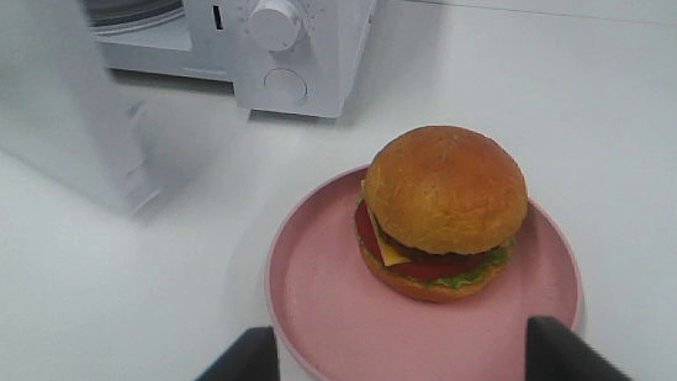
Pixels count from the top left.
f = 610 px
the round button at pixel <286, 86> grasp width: 4 cm
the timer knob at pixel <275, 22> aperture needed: 4 cm
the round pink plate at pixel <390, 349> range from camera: 40 cm
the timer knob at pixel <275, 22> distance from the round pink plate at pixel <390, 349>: 25 cm
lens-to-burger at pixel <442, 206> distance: 37 cm
